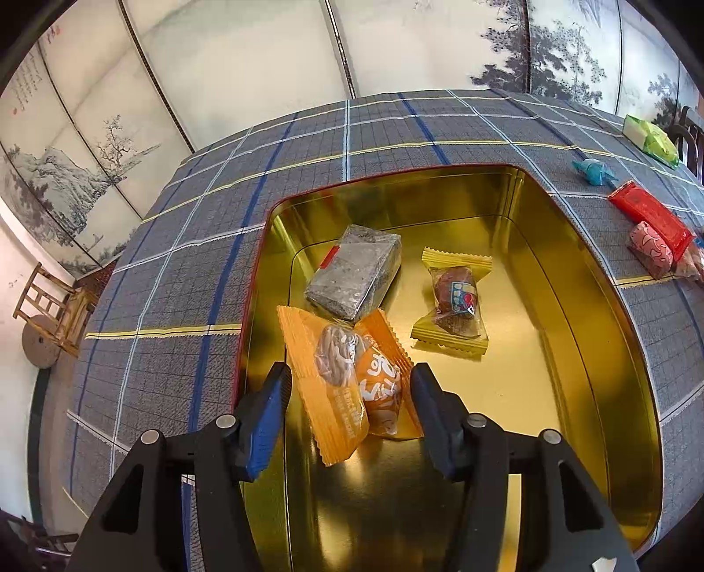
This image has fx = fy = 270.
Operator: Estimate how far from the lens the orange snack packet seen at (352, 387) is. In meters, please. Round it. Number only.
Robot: 0.10
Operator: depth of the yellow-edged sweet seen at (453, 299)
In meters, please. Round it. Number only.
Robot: 0.13
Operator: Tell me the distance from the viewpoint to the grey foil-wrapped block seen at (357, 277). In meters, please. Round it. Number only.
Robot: 0.14
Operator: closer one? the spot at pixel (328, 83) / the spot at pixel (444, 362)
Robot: spot at pixel (444, 362)
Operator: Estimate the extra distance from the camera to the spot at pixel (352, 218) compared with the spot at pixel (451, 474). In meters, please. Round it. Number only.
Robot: 0.12
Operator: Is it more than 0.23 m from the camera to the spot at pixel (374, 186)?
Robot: No.
